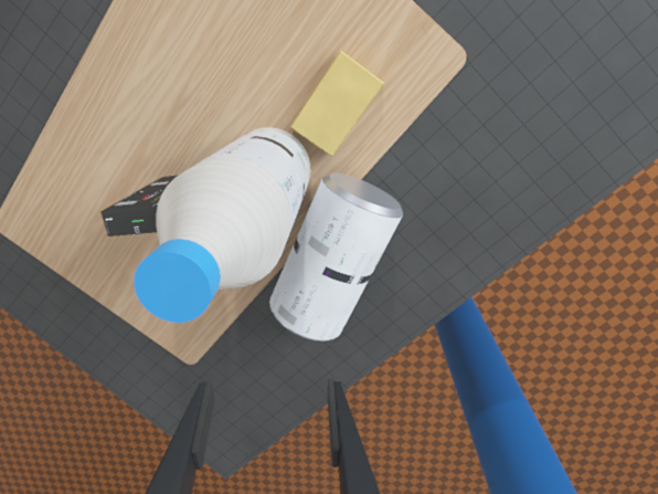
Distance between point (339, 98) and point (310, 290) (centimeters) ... 14.4 cm
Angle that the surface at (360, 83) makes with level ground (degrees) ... 0°
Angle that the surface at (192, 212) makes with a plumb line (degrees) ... 27°
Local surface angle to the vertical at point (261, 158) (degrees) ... 0°
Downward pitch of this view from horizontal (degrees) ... 67°
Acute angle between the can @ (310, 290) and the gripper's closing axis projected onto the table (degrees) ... 68°
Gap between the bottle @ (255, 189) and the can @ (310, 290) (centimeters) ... 0.8 cm
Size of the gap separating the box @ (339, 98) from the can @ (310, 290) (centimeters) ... 1.3 cm
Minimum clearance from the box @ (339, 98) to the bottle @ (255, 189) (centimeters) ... 0.7 cm
